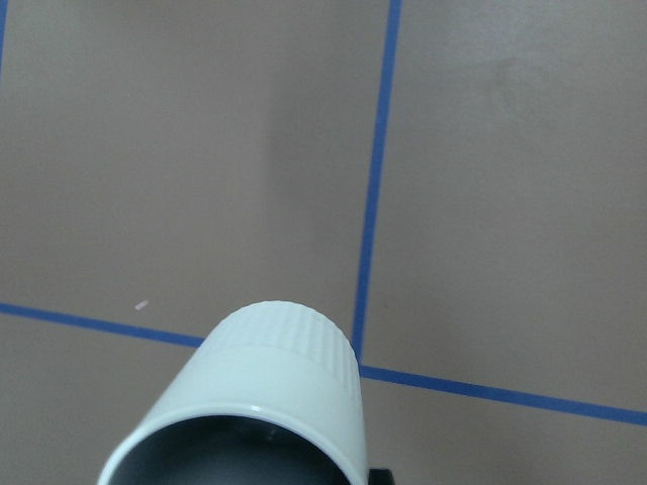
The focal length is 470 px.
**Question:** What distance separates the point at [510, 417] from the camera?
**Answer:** 366 millimeters.

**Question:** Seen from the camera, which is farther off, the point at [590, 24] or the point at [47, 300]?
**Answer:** The point at [47, 300].

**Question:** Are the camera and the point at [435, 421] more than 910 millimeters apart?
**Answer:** No.

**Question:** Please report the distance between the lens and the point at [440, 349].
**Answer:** 378 millimeters.

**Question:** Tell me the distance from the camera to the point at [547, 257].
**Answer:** 359 millimeters.

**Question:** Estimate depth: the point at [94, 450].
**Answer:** 452 millimeters.

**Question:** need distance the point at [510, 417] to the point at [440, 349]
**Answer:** 74 millimeters.

